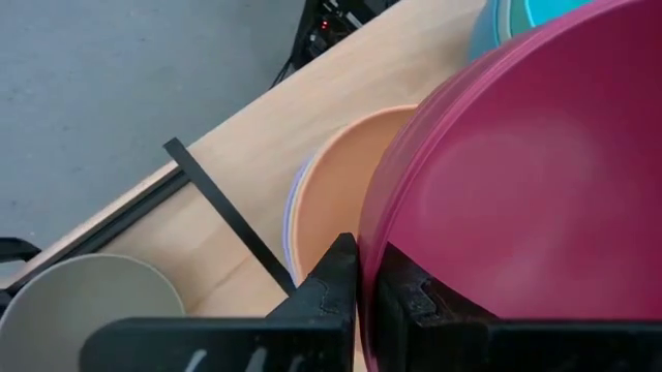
If I'm looking through this camera, how far away is the spot at pixel x=427, y=246 (m)? No need to be exact.
Answer:
0.13 m
Am I right that the spot at pixel x=313, y=121 is closer to the camera than the spot at pixel x=290, y=27, or not? (yes/no)
Answer:
yes
Find the difference in distance from the camera, the spot at pixel x=219, y=121 versus the spot at pixel x=451, y=181. [m] No need to be exact.
Answer:
1.11 m
What distance separates the spot at pixel x=491, y=185 from the camera (m)? No need to be exact.
Answer:
0.13 m
does the spot at pixel x=581, y=309 exceed 0.1 m in distance from the camera
(yes/no)
Answer:
yes
